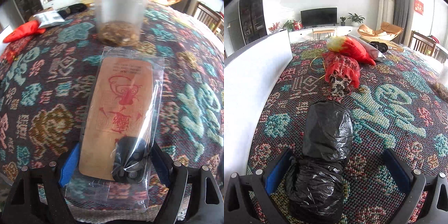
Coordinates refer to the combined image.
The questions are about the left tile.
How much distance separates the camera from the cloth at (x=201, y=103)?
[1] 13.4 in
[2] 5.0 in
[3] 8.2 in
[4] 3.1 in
[2] 5.0 in
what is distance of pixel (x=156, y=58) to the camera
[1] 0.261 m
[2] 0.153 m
[2] 0.153 m
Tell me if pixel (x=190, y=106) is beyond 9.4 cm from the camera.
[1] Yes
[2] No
[1] Yes
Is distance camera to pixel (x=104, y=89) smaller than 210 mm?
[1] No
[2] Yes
[2] Yes
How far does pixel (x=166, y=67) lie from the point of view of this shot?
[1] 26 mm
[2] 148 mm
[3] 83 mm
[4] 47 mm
[2] 148 mm
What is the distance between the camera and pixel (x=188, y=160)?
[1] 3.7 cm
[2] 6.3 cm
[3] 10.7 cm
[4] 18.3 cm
[3] 10.7 cm
